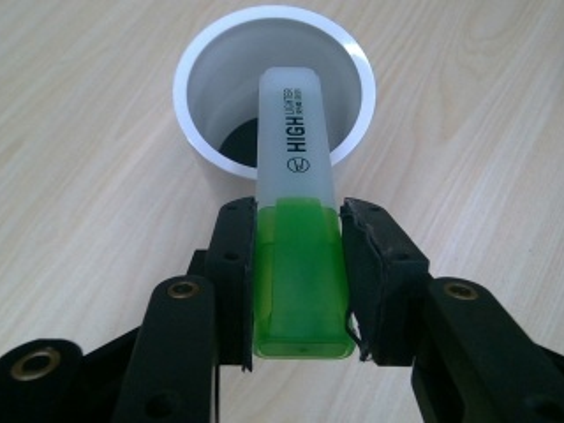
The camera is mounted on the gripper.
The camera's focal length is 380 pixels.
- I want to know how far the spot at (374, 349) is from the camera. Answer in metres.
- roughly 0.081m
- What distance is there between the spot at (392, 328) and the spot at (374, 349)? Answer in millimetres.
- roughly 6mm
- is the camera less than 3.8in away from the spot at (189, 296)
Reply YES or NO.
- YES
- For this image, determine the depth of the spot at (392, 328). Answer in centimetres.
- roughly 7.9cm
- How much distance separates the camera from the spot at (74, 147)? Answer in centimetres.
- roughly 25.7cm
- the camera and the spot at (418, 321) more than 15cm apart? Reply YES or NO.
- NO
